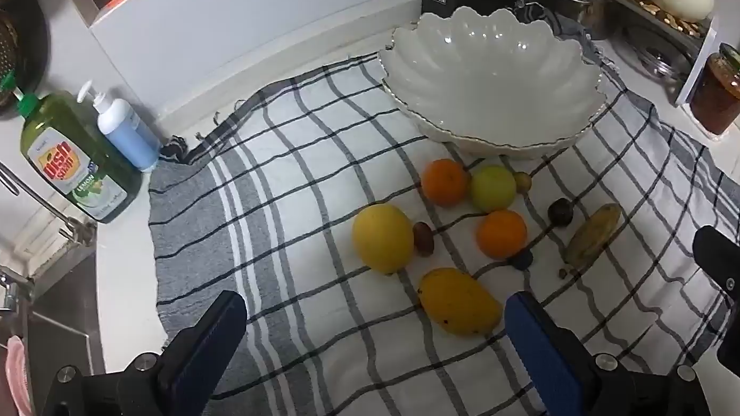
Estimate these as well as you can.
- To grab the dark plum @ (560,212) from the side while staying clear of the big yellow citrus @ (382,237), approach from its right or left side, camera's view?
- right
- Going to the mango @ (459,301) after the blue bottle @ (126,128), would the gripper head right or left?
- right
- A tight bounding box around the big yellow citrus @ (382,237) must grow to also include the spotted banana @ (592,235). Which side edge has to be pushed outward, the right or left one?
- right
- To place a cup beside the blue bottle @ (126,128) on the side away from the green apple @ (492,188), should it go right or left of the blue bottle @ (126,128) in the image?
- left
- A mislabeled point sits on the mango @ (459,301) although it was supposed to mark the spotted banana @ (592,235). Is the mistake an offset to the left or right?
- left
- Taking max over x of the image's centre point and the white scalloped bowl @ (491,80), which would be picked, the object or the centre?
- the object
